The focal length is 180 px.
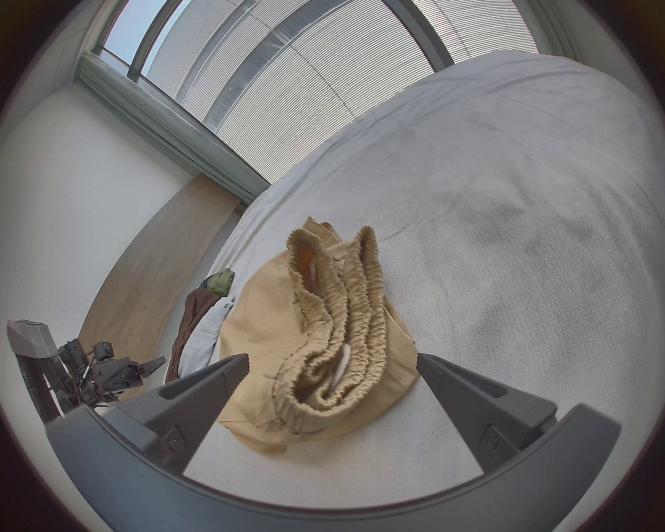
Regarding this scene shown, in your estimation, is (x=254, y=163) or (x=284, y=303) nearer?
(x=284, y=303)

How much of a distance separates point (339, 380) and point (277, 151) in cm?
132.7

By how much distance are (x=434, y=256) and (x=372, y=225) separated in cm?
9.2

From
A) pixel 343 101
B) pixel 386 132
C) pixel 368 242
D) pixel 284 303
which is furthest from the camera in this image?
pixel 343 101

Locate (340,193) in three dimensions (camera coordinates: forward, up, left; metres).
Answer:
(0.316, 0.133, -0.017)

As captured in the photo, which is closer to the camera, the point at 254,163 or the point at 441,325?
the point at 441,325

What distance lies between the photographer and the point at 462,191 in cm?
14.2

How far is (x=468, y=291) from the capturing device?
0.104 m

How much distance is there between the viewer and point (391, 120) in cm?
40.0

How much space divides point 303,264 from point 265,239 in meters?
0.374

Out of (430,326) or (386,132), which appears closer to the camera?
(430,326)

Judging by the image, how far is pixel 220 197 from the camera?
114.7 centimetres

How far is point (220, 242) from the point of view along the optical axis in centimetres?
107.3

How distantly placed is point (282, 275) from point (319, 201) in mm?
211

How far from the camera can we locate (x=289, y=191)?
58.7 centimetres

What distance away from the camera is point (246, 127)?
3.047 feet

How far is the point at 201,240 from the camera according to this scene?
960 millimetres

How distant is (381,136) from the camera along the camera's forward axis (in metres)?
0.366

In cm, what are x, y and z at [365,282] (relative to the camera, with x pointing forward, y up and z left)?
(12.6, -1.2, -2.4)

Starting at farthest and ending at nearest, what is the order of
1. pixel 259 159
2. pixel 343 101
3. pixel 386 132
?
pixel 259 159
pixel 343 101
pixel 386 132

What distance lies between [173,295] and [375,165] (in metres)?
1.058

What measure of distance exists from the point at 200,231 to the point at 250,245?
71.4cm

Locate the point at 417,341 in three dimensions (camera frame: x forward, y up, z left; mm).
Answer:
(112, -52, -59)
